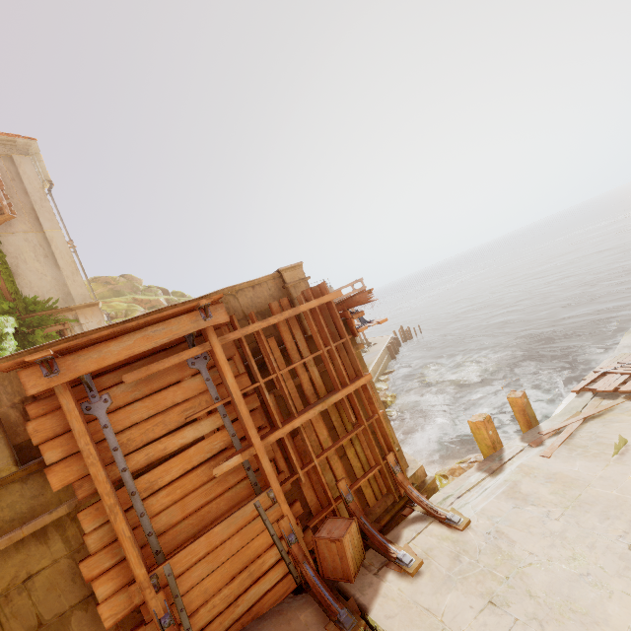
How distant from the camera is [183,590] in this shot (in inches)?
170

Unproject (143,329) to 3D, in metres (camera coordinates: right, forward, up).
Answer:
(-2.48, 4.55, -0.21)

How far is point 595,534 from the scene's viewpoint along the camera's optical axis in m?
4.64

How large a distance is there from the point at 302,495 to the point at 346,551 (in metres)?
1.26

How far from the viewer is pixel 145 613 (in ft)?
13.4

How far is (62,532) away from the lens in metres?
4.15

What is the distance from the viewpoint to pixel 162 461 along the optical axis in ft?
15.9

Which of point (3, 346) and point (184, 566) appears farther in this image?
point (3, 346)

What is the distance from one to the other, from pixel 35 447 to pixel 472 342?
96.0 feet

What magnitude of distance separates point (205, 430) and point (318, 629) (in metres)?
3.12

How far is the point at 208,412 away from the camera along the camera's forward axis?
520cm

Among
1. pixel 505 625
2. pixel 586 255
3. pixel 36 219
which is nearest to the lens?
pixel 505 625

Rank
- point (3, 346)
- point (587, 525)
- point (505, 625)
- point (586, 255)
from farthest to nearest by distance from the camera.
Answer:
1. point (586, 255)
2. point (3, 346)
3. point (587, 525)
4. point (505, 625)

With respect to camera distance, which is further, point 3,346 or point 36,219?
point 36,219

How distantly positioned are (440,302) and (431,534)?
2447 inches

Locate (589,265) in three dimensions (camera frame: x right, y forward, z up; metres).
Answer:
(33.63, 38.78, 6.12)

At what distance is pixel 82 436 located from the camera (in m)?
4.10

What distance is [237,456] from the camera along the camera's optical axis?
16.5 ft

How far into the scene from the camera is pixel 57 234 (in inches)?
598

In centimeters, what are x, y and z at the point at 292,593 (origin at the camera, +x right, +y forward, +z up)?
(-37, 501, -441)

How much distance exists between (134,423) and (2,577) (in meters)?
2.10

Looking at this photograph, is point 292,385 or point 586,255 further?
point 586,255

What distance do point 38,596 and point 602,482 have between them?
351 inches
